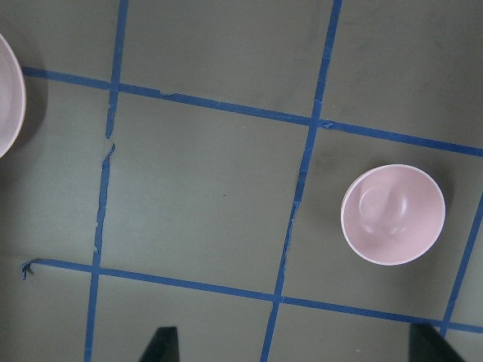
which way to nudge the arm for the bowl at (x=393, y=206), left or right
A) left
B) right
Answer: B
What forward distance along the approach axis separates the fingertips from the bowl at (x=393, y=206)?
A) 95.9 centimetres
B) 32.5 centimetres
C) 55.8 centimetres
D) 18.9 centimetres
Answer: B
